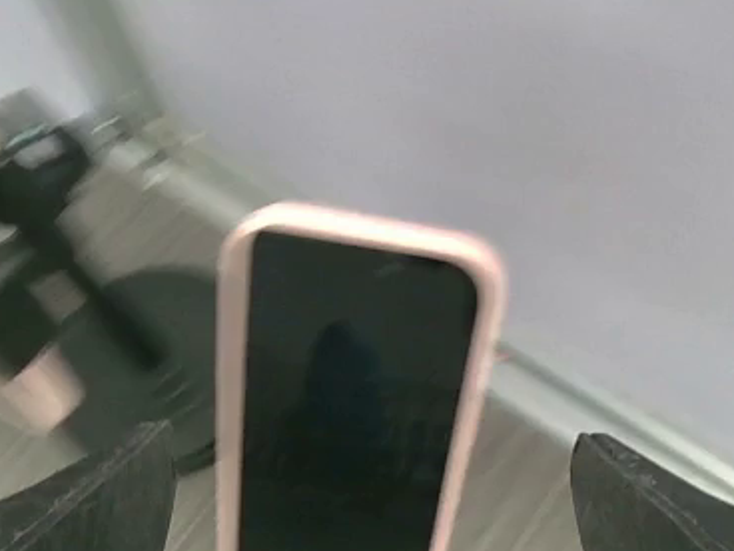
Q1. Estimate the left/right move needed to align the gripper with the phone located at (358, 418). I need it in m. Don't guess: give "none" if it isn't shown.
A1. 0.005 to the left

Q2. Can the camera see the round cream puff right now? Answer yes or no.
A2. No

